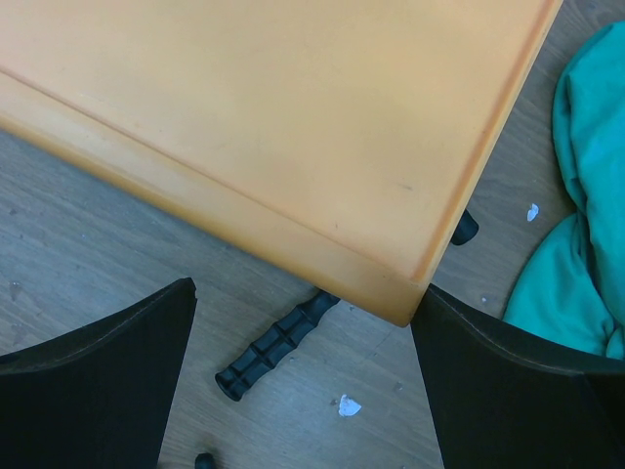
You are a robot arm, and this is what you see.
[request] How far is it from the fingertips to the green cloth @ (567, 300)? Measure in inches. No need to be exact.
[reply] 9 inches.
